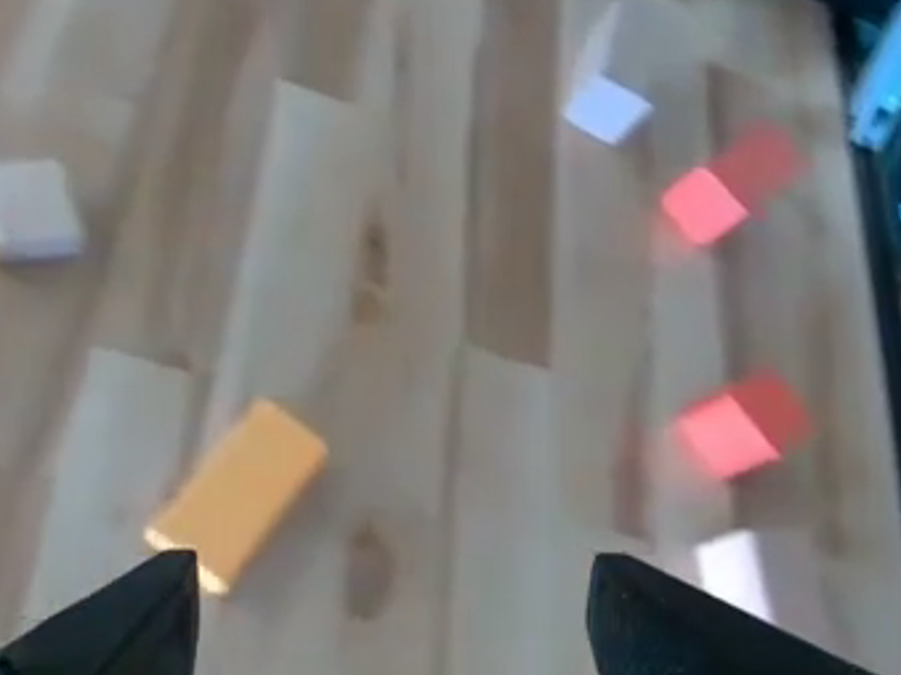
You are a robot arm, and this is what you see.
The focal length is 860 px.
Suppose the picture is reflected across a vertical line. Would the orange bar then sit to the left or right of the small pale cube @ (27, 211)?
left
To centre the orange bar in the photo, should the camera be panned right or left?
left
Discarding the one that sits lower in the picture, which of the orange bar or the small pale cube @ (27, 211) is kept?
the small pale cube
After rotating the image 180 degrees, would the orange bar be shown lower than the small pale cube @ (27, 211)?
no
